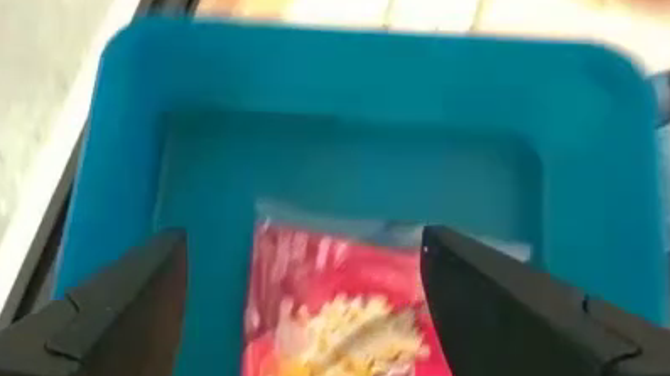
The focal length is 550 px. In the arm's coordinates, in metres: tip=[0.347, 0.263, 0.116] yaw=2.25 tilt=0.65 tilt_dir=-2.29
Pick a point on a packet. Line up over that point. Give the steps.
Packet: at (363, 333)
Where the gripper would land: (319, 277)
Offset right in the image ≈ 0.016 m
Offset up in the image ≈ -0.020 m
Image right, in the arm's axes = (cos(yaw), sin(yaw)) = (cos(2.25), sin(2.25)) = (-0.628, 0.778)
Image up, in the arm's axes = (-sin(yaw), cos(yaw)) = (-0.778, -0.628)
Move = offset right × image right + offset up × image up = 0.016 × (-0.628, 0.778) + (-0.020) × (-0.778, -0.628) = (0.006, 0.025) m
New position = tip + move = (0.347, 0.263) + (0.006, 0.025) = (0.353, 0.288) m
Length of the move = √(0.006² + 0.025²) = 0.026 m
Lined up already (within 0.02 m)? 0.026 ≥ 0.02, so no
